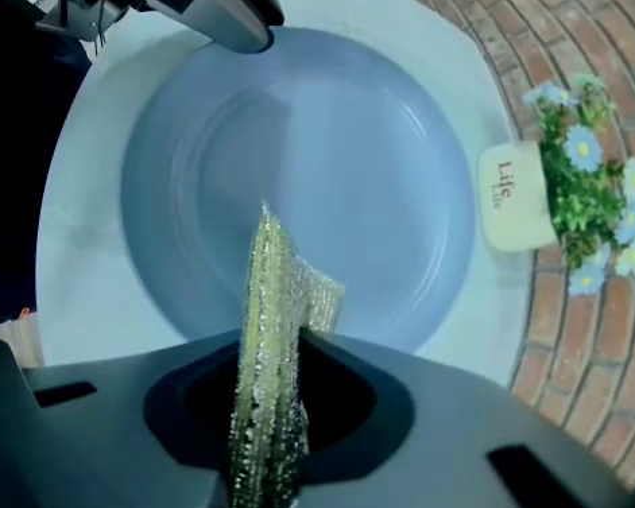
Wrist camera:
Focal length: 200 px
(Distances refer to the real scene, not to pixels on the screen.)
The spot at pixel column 285, row 42 and the spot at pixel column 127, row 324 sit about 246 millimetres from each other.
In this image, the depth of the spot at pixel column 127, row 324 is roughly 112 millimetres.
The image puts the spot at pixel column 177, row 69 at a depth of 99 millimetres.
The estimated distance from the spot at pixel column 177, row 69 to the spot at pixel column 235, row 88 is 58 millimetres.
In camera coordinates, the spot at pixel column 422, row 334 has a depth of 135 millimetres.
The estimated depth of the spot at pixel column 348, row 328 from the camera is 137 millimetres.
The spot at pixel column 235, row 88 appears at a camera distance of 110 millimetres.
